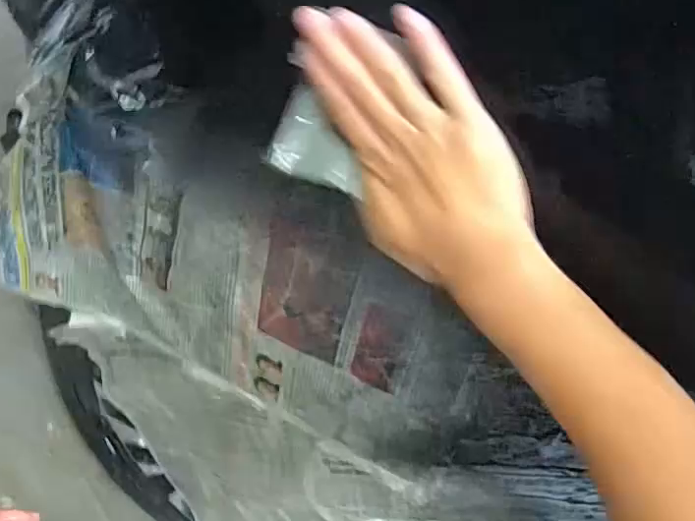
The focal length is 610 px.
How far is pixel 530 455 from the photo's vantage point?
17.67 inches

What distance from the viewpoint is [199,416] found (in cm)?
64.3

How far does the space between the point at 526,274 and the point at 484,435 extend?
0.649ft

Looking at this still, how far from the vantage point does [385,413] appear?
506mm

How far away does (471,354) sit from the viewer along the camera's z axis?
46.8 centimetres

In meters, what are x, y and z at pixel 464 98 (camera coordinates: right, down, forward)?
(0.068, -0.091, 0.326)

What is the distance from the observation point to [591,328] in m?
0.30

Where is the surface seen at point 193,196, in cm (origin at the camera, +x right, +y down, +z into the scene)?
(-13.0, -5.7, 50.8)

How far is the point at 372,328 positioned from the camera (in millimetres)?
495

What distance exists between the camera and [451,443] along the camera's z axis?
0.48 m

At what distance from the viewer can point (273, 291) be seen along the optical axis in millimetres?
519

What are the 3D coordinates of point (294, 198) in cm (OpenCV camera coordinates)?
(-4.0, -4.8, 47.3)

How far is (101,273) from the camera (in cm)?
60.1
